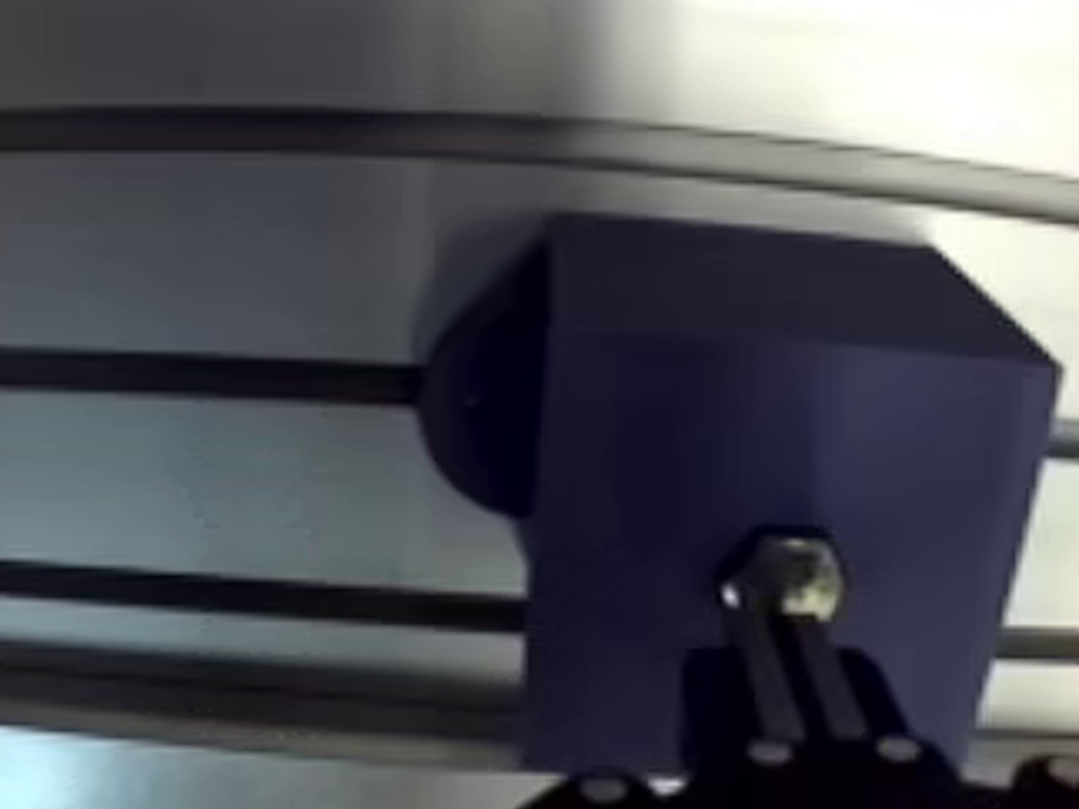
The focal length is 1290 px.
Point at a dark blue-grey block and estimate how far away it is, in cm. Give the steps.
Pixel: (793, 386)
Opposite edges: (532, 494), (1030, 494)
Span in the image = 1030 − 532 = 498 px
Real span ≈ 7.5 cm
Depth = focal length × real span / span in the image = 1290 × 7.5 / 498 = 19.4 cm
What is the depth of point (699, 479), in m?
0.183
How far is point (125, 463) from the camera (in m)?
0.257
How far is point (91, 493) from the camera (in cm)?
26.0
